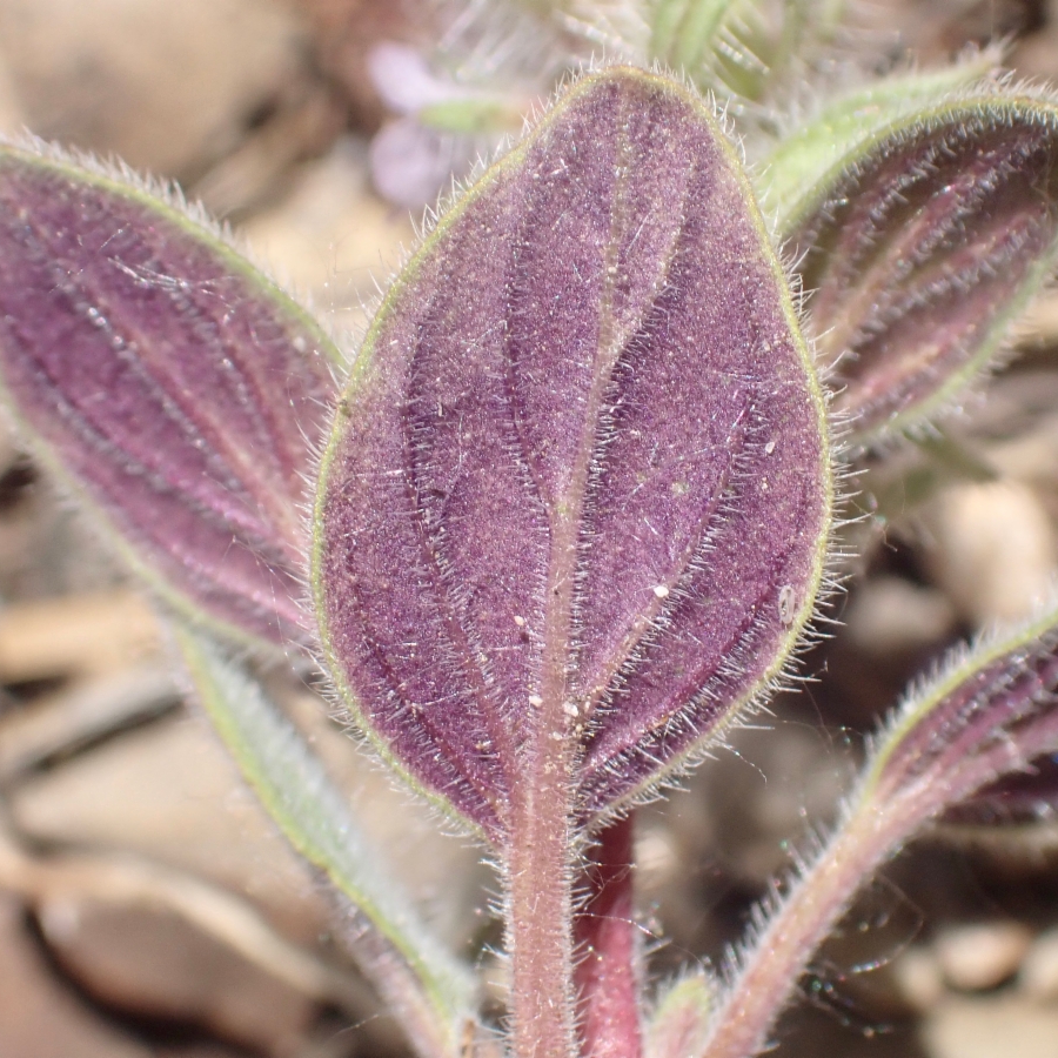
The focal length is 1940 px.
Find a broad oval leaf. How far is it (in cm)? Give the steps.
Pixel: (577, 464)
Opposite edges: (493, 837), (662, 80)
Size in pixels = sqrt((662 - 493)**2 + (837 - 80)**2) = 776 px
Physical size ~ 1.8 cm
Depth = focal length * physical size / size in pixels = 1940 * 1.8 / 776 = 4.5 cm
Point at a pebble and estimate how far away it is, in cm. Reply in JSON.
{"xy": [991, 549], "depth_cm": 6.8}
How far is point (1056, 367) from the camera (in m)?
0.07
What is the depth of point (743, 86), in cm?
5.5
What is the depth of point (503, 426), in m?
0.04
